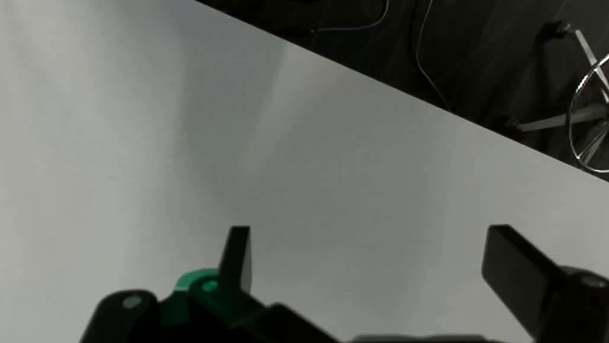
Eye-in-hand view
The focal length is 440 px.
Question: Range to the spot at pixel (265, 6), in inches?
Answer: Roughly 48.2 in.

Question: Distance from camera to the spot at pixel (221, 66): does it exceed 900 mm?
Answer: No.

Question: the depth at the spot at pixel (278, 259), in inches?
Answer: 20.7 in from the camera.

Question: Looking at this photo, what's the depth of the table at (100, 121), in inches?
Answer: Close to 16.9 in.

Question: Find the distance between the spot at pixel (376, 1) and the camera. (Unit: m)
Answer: It's roughly 1.297 m from the lens.

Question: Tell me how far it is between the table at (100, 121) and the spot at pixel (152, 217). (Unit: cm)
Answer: Just about 11.4 cm.

